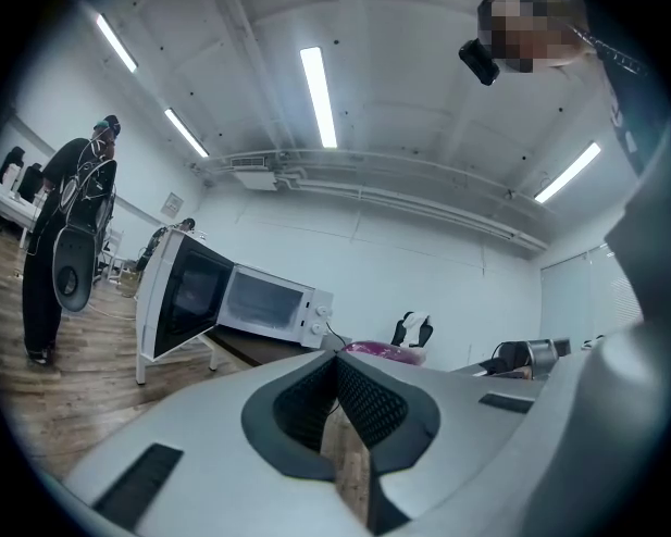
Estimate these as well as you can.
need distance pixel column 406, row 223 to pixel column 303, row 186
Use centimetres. 194.9 cm
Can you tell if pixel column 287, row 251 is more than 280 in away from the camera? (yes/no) no
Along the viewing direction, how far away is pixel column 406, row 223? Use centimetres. 272.5 cm
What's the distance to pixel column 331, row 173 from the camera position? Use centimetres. 276.5 cm
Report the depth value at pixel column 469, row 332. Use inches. 80.4 in
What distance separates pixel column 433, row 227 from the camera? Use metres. 2.630 m
